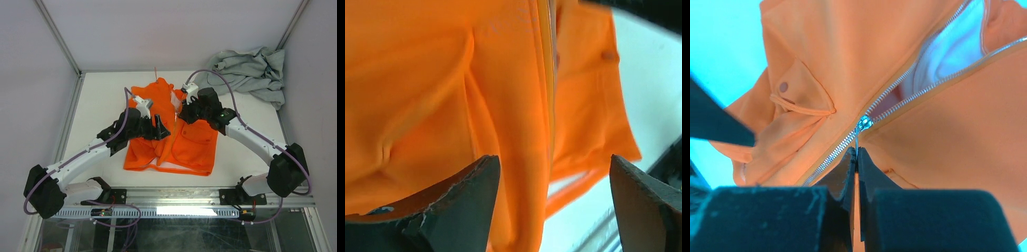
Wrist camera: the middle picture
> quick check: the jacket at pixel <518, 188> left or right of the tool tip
Left
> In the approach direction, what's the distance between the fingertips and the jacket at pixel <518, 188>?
0.011 m
